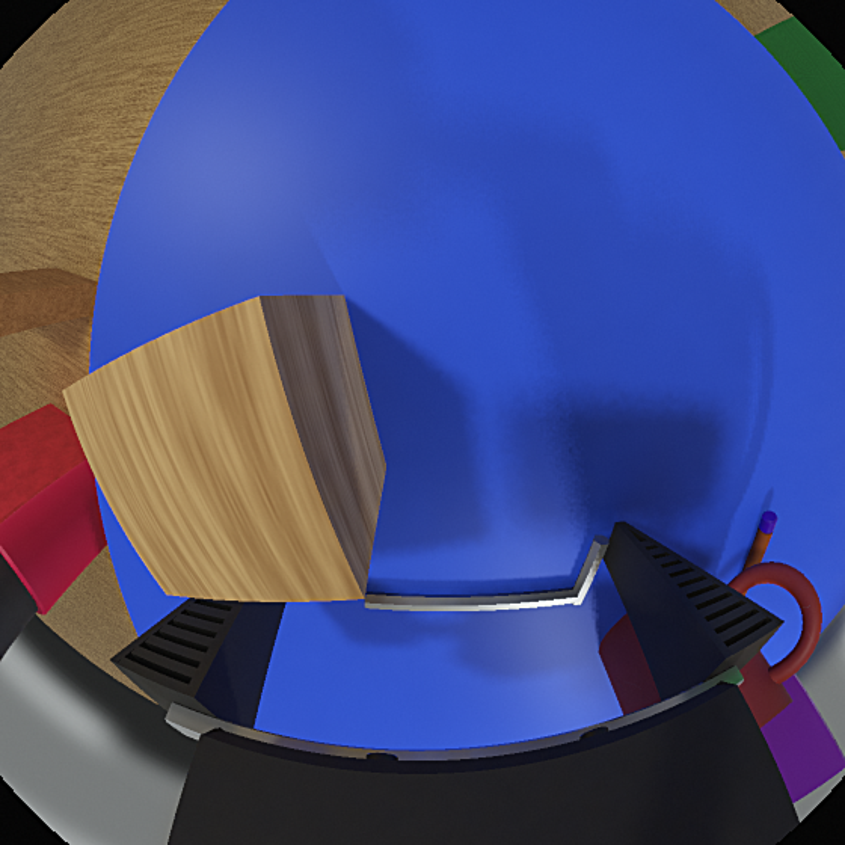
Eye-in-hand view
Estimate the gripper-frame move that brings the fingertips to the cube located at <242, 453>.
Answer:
Left 1.4 inches, then up 2.3 inches, then back 1.7 inches.
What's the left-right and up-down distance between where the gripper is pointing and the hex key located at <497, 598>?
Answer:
Right 0.6 inches, then down 0.9 inches.
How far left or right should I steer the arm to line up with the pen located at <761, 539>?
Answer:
Right 6.4 inches.
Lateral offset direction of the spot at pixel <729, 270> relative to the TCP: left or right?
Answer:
Right.
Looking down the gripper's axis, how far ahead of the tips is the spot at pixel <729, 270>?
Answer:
0.2 inches.
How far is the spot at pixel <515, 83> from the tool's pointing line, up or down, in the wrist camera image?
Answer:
Up 5.5 inches.
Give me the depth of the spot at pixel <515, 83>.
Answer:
2.2 inches.
